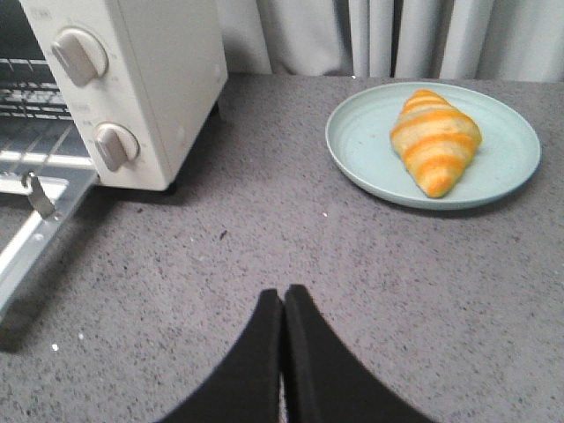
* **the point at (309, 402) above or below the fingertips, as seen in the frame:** below
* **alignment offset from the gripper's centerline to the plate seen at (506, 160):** 22.0 centimeters to the right, 4.1 centimeters down
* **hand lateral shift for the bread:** 14.2 centimeters to the right
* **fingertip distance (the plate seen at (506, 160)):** 38.3 centimeters
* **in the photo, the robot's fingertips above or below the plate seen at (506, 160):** below
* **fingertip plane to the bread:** 29.5 centimeters
